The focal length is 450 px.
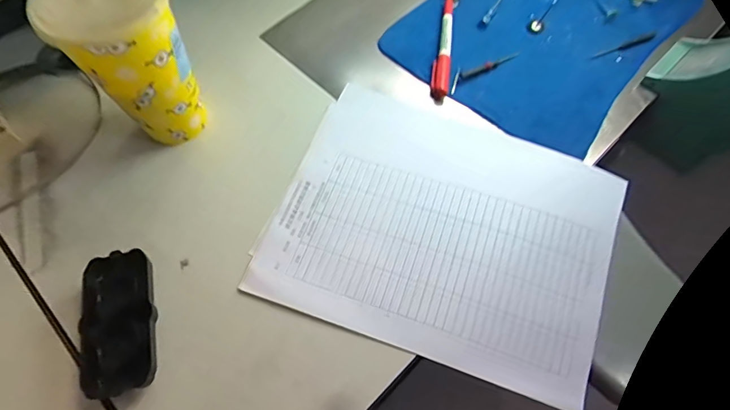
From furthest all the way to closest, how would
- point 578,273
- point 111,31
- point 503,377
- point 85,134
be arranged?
point 85,134, point 578,273, point 503,377, point 111,31

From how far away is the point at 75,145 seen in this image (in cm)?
45.3

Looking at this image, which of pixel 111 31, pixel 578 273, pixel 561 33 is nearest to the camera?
pixel 111 31

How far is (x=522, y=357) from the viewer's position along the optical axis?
1.201 ft

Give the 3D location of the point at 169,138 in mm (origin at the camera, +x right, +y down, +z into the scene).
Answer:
(-192, -66, 441)

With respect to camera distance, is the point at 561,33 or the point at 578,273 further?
the point at 561,33

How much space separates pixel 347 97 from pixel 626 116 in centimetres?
28.9

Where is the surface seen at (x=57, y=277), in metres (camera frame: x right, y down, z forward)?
(-0.272, 0.064, 0.397)

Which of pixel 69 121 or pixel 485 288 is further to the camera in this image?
pixel 69 121

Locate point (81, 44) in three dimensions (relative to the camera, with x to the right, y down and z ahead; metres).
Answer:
(-0.202, -0.114, 0.319)

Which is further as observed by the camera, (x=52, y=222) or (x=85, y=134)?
(x=85, y=134)

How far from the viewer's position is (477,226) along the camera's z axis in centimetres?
40.1

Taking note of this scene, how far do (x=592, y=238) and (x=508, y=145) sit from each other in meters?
0.116

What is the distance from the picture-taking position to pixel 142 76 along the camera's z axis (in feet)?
1.162

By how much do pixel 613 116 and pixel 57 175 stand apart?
560 mm

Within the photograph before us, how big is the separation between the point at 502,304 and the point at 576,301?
0.067 meters

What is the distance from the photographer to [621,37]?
19.79 inches

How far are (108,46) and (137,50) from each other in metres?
0.020

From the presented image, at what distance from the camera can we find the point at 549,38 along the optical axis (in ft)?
1.652

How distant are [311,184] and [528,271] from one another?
21.2 centimetres

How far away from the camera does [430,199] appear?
41.3 cm

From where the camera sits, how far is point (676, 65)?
47.7 cm

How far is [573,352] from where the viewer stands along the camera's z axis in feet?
1.226
